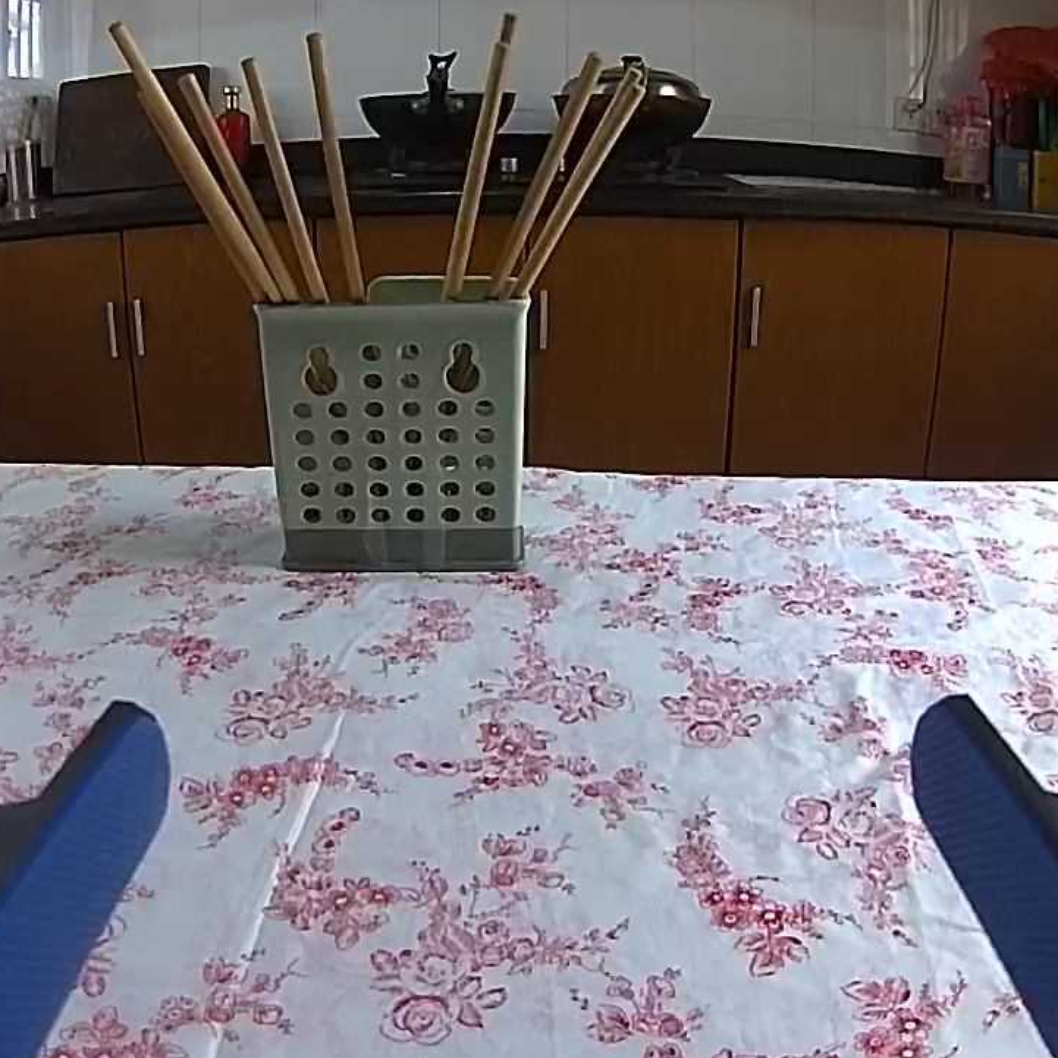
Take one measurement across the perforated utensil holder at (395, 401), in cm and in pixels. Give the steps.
Actual size ≈ 12.7 cm
Edges: (269, 424), (523, 424)
Apparent size = 523 − 269 = 254 px
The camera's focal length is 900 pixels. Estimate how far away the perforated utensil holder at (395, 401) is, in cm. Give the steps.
Distance from the camera = focal length × actual size / apparent size = 900 × 12.7 / 254 = 45.0 cm
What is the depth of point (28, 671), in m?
0.354
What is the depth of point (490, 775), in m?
0.313
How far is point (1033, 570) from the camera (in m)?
0.470
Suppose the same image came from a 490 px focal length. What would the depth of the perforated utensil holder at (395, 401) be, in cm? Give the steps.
Distance from the camera = focal length × actual size / apparent size = 490 × 12.7 / 254 = 24.5 cm
